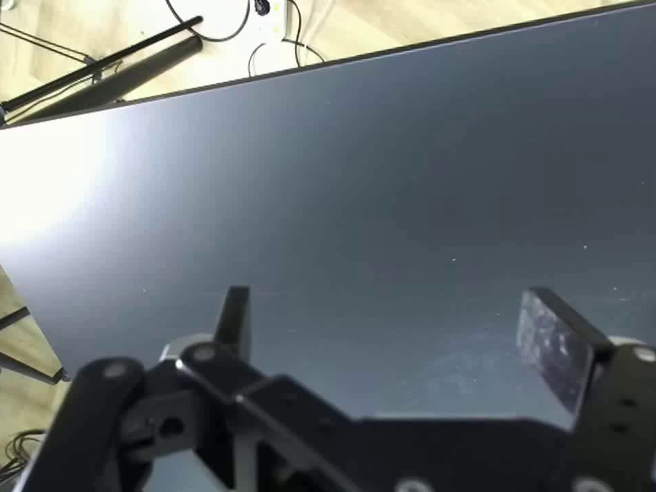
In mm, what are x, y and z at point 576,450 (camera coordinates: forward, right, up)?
(79, 38, -31)

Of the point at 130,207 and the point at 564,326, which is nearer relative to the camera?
the point at 564,326

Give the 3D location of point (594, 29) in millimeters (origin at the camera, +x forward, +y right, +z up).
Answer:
(404, 205, 168)

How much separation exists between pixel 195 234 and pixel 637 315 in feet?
1.558

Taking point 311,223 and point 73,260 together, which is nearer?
point 311,223

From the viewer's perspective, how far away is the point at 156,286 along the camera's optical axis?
2.040 ft

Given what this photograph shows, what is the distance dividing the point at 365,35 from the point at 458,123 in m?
1.046

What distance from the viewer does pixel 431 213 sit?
0.509m

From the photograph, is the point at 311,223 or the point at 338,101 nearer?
the point at 338,101

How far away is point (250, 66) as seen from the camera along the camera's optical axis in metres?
1.484

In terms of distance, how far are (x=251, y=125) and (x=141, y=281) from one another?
265 millimetres

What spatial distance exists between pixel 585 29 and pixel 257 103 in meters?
0.277

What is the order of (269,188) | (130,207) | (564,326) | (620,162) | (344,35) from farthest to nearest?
(344,35) → (130,207) → (269,188) → (620,162) → (564,326)

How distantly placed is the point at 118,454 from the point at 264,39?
1499mm

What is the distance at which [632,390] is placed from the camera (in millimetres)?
100

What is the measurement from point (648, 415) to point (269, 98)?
1.407 feet

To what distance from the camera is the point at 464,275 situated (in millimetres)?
540

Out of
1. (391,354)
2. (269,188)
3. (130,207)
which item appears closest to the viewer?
(269,188)

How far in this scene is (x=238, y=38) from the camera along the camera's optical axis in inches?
57.09

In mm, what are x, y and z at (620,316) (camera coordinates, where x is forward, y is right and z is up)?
(537, 299, -72)

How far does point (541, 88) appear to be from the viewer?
1.417ft

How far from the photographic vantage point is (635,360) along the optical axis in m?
0.118

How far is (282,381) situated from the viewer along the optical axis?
9.6cm
